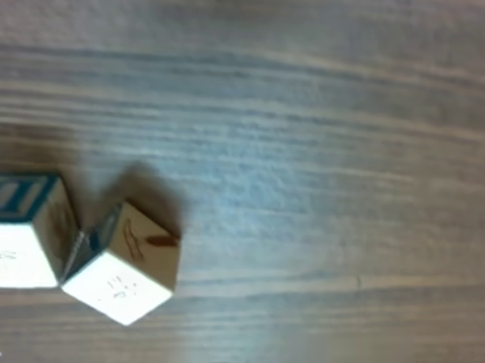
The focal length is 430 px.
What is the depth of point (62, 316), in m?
0.214
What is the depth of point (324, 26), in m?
0.122
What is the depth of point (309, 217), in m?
0.169
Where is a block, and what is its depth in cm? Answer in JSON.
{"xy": [12, 229], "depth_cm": 13.5}
